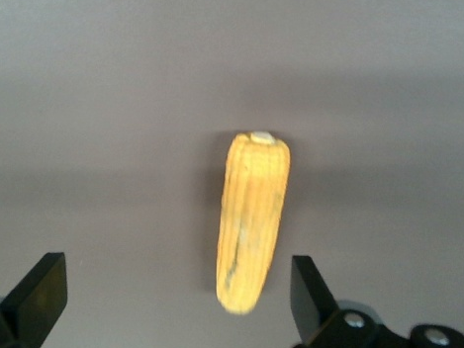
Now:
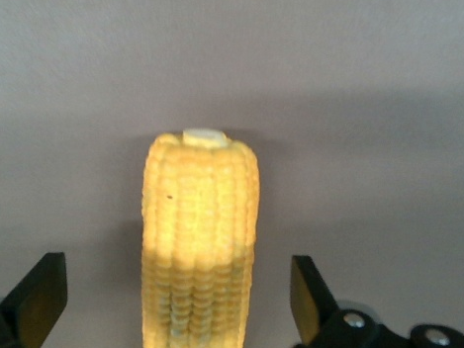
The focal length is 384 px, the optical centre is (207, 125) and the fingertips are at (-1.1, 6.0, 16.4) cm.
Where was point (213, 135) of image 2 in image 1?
[267, 136]
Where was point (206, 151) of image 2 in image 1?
[264, 146]
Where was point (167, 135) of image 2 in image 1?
[242, 135]
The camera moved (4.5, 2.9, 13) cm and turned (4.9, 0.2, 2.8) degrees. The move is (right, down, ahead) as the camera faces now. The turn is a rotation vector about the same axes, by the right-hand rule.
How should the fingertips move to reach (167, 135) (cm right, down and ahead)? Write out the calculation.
In image 1: (242, 135)
Lens distortion: small
Corrected for the turn = (242, 135) rotated by (-4.9, -0.2, -2.8) degrees = (242, 166)
Parallax in x = 242 - 167 = 75 px
Pixels from centre = 242 - 207 = 35 px
Depth = (focal length * move right - pixels from centre * move ahead) / parallax = (384 * 4.5 - 35 * 13) / 75 = (1728 - 455) / 75 = 1273 / 75 = 17.0 cm
Right of the camera = (x - centre x) * depth / focal length = (167 - 207) * 17.0 / 384 = -1.8 cm
Down from the camera = (y - centre y) * depth / focal length = (135 - 125) * 17.0 / 384 = 0.4 cm
Offset = (right, down, depth) - fingertips = (-1.8, 0.4, 17.0) - (-1.1, 6.0, 16.4) = (-0.7, -5.6, 0.6) cm
Between the fingers? no
